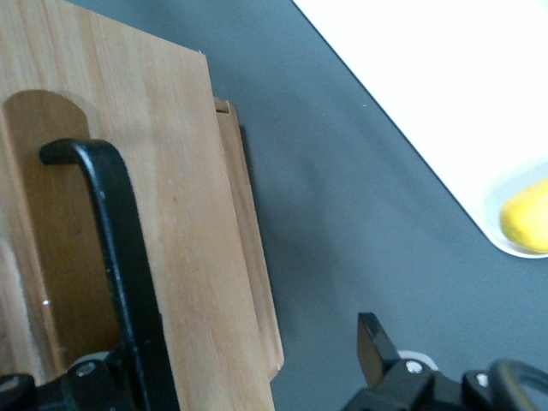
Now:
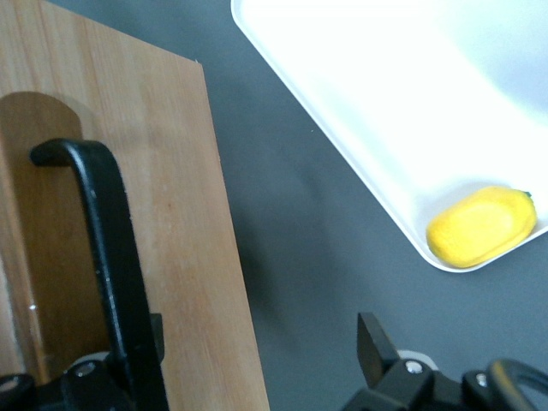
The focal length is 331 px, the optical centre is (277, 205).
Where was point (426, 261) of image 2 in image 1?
[493, 245]
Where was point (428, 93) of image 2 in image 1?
[509, 62]
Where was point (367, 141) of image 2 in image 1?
[433, 116]
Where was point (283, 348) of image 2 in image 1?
[325, 334]
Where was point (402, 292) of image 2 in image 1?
[463, 278]
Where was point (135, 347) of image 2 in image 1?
on the gripper
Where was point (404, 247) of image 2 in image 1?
[469, 230]
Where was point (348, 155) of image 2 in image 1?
[409, 131]
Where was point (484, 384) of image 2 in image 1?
on the gripper
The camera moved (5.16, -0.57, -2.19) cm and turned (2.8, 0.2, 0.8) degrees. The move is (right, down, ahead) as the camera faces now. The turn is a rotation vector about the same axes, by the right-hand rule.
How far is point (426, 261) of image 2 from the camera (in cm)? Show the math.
In image 1: (493, 245)
Lens distortion: small
Corrected for the turn = (493, 245) rotated by (-2.8, -0.2, -0.8) degrees = (493, 258)
Parallax in x = 493 - 426 = 67 px
Pixels from centre = 493 - 277 = 216 px
Depth = (focal length * move right - pixels from centre * move ahead) / parallax = (331 * 5.16 - 216 * (-2.19)) / 67 = (1707.96 - (-473.04)) / 67 = 2181 / 67 = 32.6 cm
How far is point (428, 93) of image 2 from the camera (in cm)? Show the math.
In image 1: (509, 62)
Lens distortion: small
Corrected for the turn = (509, 62) rotated by (-2.8, -0.2, -0.8) degrees = (501, 78)
Parallax in x = 501 - 428 = 73 px
Pixels from centre = 501 - 277 = 224 px
Depth = (focal length * move right - pixels from centre * move ahead) / parallax = (331 * 5.16 - 224 * (-2.19)) / 73 = (1707.96 - (-490.56)) / 73 = 2198.52 / 73 = 30.1 cm
